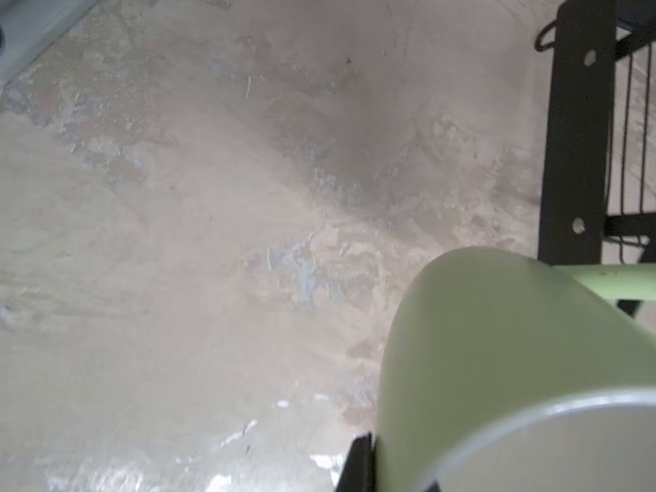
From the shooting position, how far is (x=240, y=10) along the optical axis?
228 millimetres

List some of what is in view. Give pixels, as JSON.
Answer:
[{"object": "pale green mug", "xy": [510, 348]}]

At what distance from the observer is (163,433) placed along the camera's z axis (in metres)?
0.220

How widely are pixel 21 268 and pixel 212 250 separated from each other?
86 mm

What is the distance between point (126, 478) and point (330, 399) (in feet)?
0.359

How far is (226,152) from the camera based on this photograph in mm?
226

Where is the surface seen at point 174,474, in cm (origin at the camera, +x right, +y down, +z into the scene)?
(-8.0, 11.5, 22.1)

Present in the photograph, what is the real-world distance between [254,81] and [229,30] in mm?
29

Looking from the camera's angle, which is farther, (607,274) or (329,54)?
(329,54)

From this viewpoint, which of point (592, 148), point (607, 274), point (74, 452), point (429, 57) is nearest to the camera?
point (607, 274)

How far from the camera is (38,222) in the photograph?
214 millimetres

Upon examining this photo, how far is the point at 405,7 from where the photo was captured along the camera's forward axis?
0.243 m

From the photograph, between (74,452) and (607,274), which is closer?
(607,274)

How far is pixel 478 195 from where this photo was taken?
24.9 cm

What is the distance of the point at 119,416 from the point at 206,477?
55 millimetres

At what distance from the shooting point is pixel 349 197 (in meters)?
0.236

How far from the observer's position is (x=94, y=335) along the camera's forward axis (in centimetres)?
21.6

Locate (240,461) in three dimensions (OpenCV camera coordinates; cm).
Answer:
(-4.7, 11.4, 22.6)
